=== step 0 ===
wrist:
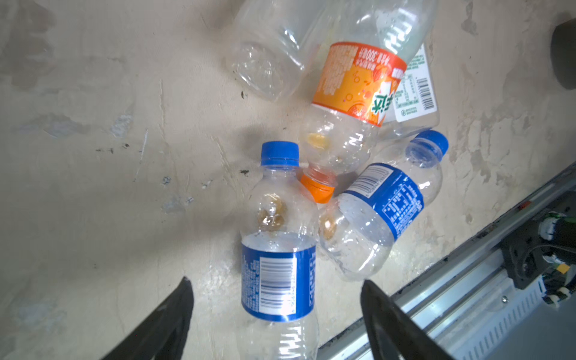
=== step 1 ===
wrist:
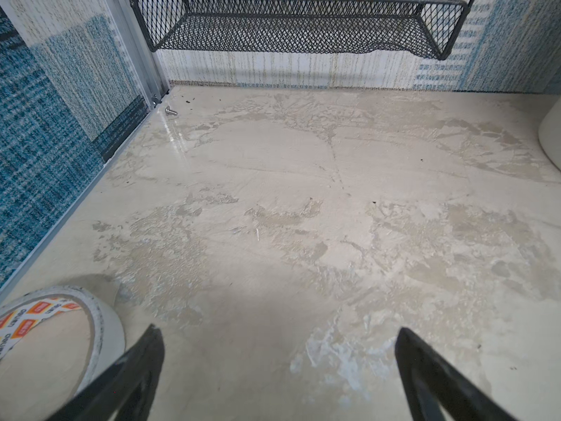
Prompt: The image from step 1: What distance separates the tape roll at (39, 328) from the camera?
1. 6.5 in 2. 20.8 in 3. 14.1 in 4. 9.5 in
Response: 1.

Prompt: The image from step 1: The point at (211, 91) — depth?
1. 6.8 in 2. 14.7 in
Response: 2.

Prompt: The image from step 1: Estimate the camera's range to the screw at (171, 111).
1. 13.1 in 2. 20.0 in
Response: 1.

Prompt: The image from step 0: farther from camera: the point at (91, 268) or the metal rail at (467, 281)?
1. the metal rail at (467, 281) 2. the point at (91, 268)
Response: 1.

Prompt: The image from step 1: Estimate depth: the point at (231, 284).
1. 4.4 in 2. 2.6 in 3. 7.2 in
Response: 3.

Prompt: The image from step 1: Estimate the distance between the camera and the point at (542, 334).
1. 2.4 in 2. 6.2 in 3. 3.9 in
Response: 2.

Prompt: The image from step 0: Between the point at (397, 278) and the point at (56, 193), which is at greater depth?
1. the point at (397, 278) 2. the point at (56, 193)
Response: 1.

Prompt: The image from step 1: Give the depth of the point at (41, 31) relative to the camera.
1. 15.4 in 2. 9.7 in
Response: 2.

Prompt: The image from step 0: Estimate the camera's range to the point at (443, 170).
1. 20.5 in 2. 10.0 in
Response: 2.

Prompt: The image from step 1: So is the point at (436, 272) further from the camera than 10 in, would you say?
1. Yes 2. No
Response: 2.

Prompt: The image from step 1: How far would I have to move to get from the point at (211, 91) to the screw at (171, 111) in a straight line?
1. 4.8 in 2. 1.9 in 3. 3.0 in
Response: 3.

